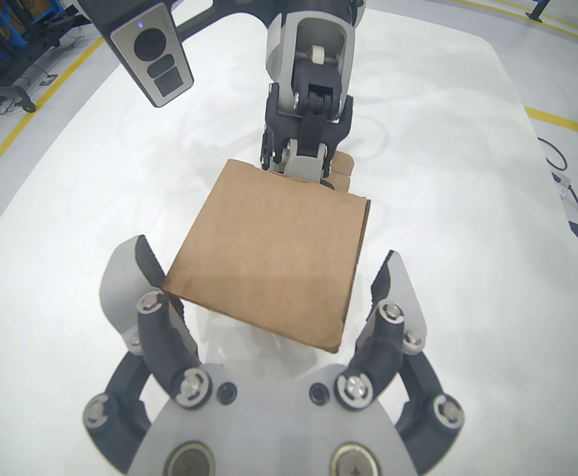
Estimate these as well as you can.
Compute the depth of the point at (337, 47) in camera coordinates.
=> 4.5 inches.
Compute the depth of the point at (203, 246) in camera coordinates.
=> 3.9 inches.
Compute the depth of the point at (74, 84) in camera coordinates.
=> 52.1 inches.
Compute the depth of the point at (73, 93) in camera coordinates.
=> 50.7 inches.
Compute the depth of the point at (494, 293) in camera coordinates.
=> 6.8 inches.
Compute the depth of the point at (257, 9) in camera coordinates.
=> 5.1 inches.
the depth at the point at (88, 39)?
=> 62.3 inches.
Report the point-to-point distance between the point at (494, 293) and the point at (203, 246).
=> 9.2 inches.
